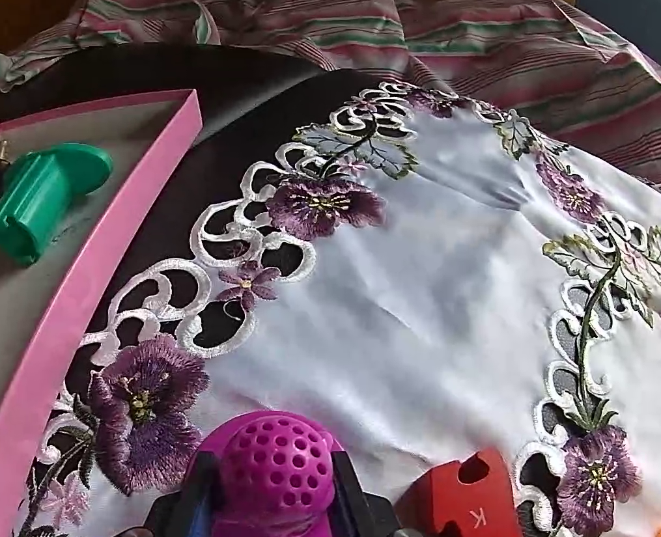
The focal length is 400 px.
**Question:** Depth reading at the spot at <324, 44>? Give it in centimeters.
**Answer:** Its depth is about 50.3 cm.

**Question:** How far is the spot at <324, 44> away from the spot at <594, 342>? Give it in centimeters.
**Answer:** It's about 49.6 cm.

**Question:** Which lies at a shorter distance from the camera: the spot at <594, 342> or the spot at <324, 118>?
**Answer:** The nearer one is the spot at <594, 342>.

